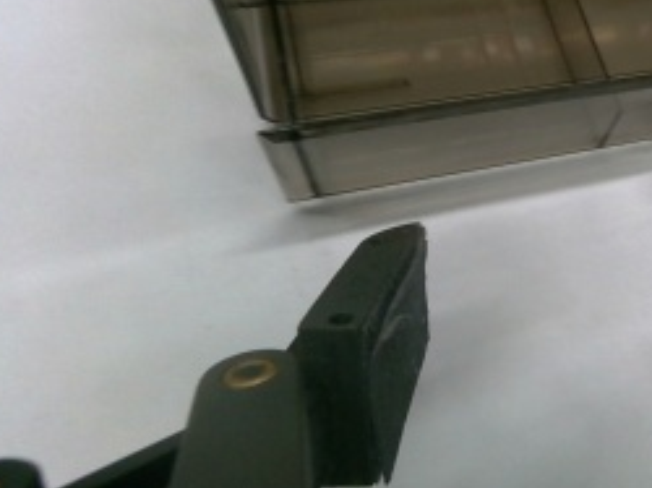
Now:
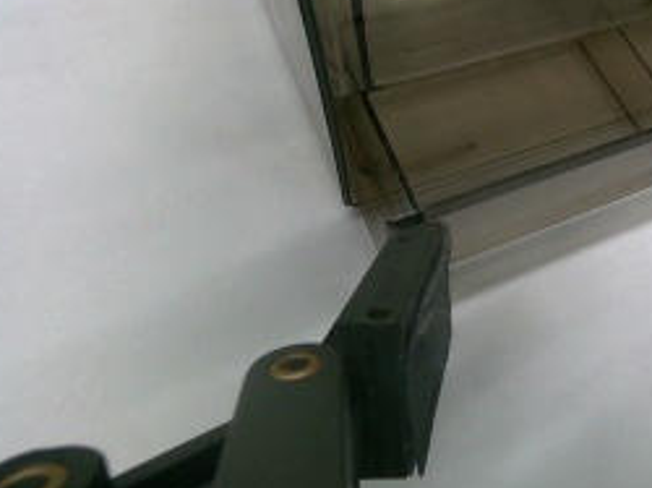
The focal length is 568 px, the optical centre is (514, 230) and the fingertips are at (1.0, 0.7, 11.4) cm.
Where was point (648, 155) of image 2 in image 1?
[568, 117]
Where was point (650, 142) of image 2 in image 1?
[567, 103]
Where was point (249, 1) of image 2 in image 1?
out of view
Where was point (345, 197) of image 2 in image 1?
[261, 110]
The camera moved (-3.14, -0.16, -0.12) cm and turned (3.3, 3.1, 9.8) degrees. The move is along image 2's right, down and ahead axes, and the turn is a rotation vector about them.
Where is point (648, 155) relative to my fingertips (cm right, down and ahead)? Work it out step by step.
In image 1: (568, 117)
Lens distortion: small
Without the rotation = (568, 117) rotated by (-3.3, -3.1, -9.8) degrees = (520, 146)
Disparity in x = 520 - 648 = -128 px
Pixels from centre = 520 - 514 = 6 px
Depth = (focal length * move right - pixels from centre * move ahead) / disparity = (568 * (-3.14) - 6 * (-0.12)) / (-128) = (-1783.52 - (-0.72)) / (-128) = -1782.8 / (-128) = 13.9 cm
Right of the camera = (x - centre x) * depth / focal length = (648 - 514) * 13.9 / 568 = 3.3 cm
Down from the camera = (y - centre y) * depth / focal length = (155 - 230) * 13.9 / 568 = -1.8 cm
From the fingertips = (right, down, depth) - fingertips = (3.3, -1.8, 13.9) - (1.0, 0.7, 11.4) = (2.3, -2.5, 2.5) cm
Is that point where the fingertips would close? no
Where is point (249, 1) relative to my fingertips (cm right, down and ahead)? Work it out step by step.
In image 1: out of view, so can't triangulate
Estimated depth ≈ 16.4 cm
Right of the camera = (x - centre x) * depth / focal length = (249 - 514) * 16.4 / 568 = -7.7 cm
Down from the camera = (y - centre y) * depth / focal length = (1 - 230) * 16.4 / 568 = -6.6 cm
From the fingertips = (right, down, depth) - fingertips = (-7.7, -6.6, 16.4) - (1.0, 0.7, 11.4) = (-8.7, -7.3, 5.0) cm
Is that point where the fingertips would close? no
